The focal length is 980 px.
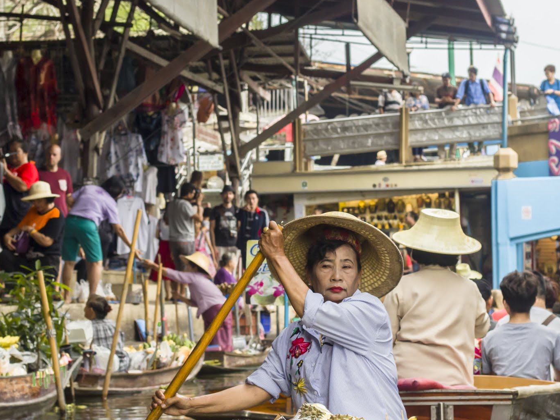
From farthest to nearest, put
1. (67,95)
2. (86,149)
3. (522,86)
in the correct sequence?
(522,86), (67,95), (86,149)

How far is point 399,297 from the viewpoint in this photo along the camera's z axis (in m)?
5.78

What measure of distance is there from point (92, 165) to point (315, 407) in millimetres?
8122

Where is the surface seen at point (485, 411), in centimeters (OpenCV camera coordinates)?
(125, 123, 597)

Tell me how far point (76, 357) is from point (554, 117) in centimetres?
1275

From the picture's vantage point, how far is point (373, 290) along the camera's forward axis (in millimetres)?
4012

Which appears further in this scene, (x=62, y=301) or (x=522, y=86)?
(x=522, y=86)

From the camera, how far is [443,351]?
589 cm

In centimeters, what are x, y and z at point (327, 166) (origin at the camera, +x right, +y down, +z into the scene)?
(102, -93, 2118)

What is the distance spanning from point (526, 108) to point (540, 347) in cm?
1503

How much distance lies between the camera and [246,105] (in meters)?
19.7

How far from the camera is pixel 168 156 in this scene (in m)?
14.2

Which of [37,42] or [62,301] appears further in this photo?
[37,42]

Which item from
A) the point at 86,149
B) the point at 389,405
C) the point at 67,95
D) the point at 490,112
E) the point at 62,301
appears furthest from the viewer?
the point at 490,112

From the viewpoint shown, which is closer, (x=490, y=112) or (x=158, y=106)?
(x=158, y=106)

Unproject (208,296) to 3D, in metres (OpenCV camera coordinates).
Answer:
(-0.75, 0.91, 10.33)

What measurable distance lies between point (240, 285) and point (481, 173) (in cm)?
1588

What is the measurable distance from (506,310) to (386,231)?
12.7m

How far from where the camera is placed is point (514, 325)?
6805 millimetres

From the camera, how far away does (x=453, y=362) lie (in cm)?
597

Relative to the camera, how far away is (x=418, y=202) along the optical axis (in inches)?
794

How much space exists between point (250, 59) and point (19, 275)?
8.13 m

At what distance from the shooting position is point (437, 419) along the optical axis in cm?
593
